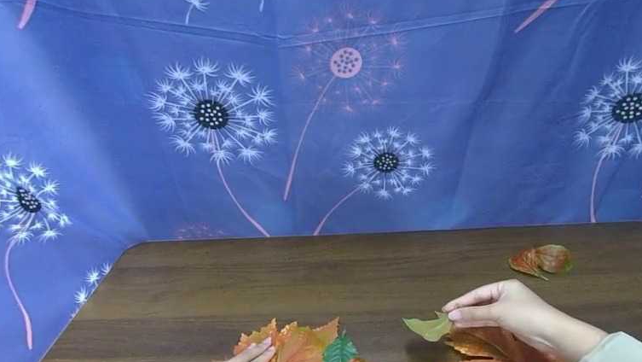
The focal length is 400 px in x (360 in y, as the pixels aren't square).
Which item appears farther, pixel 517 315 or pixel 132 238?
pixel 132 238

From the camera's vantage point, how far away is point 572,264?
24.45 inches

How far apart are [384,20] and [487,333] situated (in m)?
0.467

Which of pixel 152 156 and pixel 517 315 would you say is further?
pixel 152 156

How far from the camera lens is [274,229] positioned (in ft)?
2.465

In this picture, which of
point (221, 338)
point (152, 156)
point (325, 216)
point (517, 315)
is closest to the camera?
point (517, 315)

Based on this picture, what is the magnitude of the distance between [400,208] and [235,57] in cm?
38.1

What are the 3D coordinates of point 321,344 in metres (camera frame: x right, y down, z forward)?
(0.000, 0.244, 0.507)

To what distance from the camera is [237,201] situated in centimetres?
70.8

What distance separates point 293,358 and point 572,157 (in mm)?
565

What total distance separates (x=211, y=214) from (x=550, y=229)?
64.3 cm

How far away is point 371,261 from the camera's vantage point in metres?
0.681

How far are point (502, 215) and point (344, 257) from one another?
0.308 m

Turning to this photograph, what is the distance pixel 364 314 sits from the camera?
0.568 metres

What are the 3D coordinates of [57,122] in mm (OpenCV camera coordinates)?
(-375, -89, 598)

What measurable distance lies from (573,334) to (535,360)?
124 millimetres

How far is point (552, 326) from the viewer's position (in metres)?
0.373

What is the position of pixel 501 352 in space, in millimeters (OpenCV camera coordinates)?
(230, 241, 469)

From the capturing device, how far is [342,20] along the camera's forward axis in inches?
20.36

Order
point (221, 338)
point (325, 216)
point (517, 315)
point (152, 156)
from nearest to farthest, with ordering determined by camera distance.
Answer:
point (517, 315) < point (221, 338) < point (152, 156) < point (325, 216)

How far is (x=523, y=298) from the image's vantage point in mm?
413

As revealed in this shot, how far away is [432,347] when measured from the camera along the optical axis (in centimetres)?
49.9
